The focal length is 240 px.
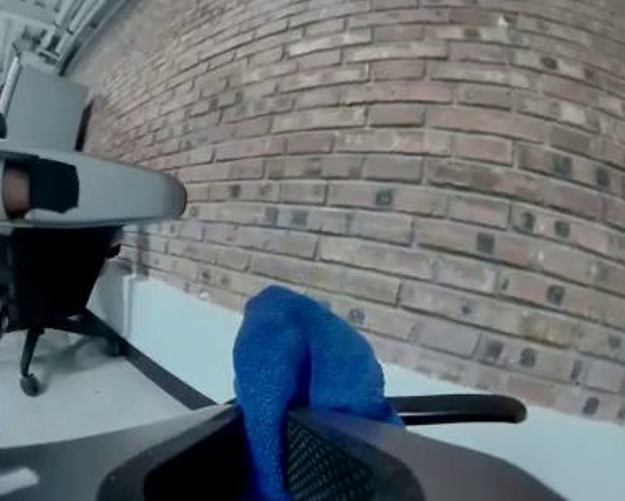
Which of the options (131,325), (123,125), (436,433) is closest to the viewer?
(436,433)

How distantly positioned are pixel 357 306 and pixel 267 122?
0.500 m

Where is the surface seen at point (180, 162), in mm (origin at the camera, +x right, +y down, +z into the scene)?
(-425, -305, 723)

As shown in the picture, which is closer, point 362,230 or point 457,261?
point 457,261

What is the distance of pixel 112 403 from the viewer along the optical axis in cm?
48.7

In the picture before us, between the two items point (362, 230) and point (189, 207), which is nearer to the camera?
point (362, 230)

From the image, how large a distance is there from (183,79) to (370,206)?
0.827m

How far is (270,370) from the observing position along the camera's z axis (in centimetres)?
9.3

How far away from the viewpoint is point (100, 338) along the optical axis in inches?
31.35

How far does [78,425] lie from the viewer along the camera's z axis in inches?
13.92

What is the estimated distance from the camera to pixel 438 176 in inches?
17.73

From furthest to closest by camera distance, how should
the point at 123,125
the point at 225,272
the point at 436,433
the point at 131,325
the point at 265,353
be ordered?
the point at 123,125
the point at 131,325
the point at 225,272
the point at 436,433
the point at 265,353

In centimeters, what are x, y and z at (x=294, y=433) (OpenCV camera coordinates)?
(-0.5, 7.4, 8.2)

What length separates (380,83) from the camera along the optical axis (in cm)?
49.3

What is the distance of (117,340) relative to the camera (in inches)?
29.57

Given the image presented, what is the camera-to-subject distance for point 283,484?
76mm

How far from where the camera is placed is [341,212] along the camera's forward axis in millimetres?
518

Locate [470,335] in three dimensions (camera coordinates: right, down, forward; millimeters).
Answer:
(301, 147, 411)

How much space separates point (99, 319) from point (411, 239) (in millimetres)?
1291

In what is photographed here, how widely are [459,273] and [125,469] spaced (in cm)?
50.6

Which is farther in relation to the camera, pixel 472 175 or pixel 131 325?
pixel 131 325

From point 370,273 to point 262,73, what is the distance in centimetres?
60.3

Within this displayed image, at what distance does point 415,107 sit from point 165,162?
776 millimetres
